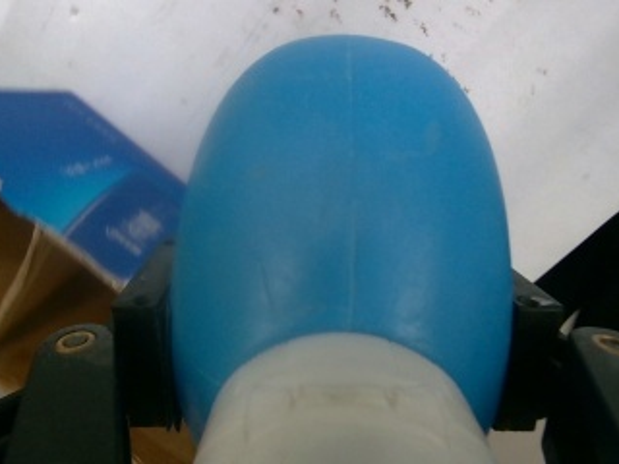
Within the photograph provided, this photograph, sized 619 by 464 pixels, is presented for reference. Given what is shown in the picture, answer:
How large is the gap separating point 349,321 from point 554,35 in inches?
12.68

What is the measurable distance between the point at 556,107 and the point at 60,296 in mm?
375

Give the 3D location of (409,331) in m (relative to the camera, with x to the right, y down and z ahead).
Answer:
(0.015, 0.015, 0.064)

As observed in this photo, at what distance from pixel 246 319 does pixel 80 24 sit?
1.084 feet

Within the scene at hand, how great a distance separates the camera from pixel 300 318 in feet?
0.207

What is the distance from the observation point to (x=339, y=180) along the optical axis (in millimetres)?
69

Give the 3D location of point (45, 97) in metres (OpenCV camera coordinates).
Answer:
(-0.185, -0.094, 0.277)

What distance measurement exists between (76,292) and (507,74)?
34.5cm

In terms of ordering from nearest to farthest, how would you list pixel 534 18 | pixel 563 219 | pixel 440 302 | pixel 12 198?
pixel 440 302
pixel 12 198
pixel 534 18
pixel 563 219

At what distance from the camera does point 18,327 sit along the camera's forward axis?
0.232 m

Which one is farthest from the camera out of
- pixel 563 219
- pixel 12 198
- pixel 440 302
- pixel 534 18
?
pixel 563 219

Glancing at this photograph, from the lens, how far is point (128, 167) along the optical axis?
28.2cm

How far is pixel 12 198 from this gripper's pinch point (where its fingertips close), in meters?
0.147

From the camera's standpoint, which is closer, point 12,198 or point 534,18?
point 12,198

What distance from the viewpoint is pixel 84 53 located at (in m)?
0.304

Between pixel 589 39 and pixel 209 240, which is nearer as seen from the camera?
pixel 209 240

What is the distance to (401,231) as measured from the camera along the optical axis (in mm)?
67

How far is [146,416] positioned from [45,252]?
0.163 metres

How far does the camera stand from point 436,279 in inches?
2.64

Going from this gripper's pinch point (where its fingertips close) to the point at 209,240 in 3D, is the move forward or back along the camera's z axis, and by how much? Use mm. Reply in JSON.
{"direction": "back", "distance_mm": 44}

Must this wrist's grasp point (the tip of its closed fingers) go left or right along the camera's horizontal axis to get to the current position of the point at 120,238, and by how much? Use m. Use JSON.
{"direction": "left", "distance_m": 0.099}

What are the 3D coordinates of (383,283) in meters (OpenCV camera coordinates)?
(0.011, 0.008, 0.065)

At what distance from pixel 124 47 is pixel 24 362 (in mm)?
228

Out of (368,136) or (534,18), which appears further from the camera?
(534,18)

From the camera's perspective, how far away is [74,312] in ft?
0.905

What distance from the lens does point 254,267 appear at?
0.216 feet

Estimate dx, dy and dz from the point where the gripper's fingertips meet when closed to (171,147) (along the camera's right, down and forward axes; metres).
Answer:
(-0.110, -0.075, 0.213)
